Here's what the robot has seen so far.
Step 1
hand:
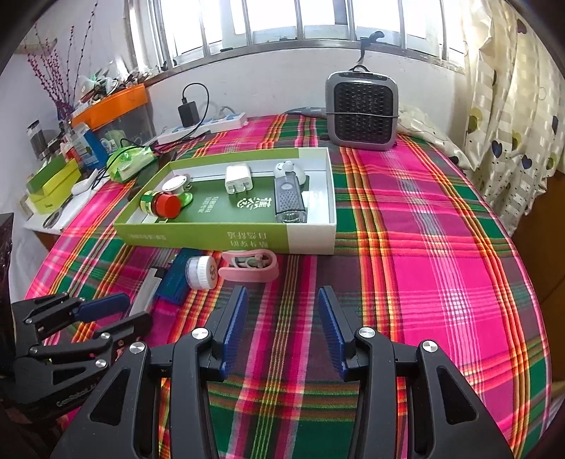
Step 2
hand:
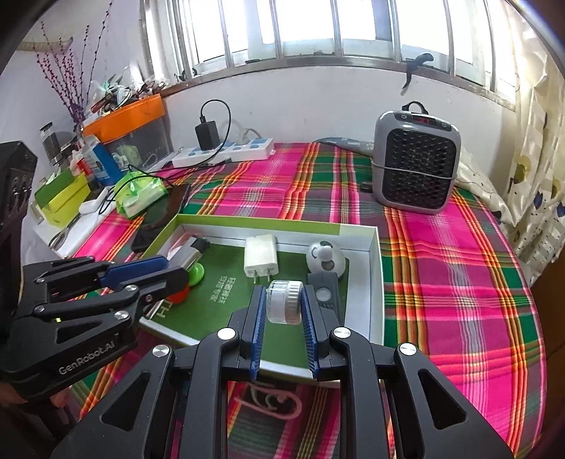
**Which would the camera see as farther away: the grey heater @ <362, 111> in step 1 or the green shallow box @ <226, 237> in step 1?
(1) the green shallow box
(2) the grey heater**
(2) the grey heater

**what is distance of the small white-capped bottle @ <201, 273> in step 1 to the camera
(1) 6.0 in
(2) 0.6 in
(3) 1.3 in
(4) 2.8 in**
(1) 6.0 in

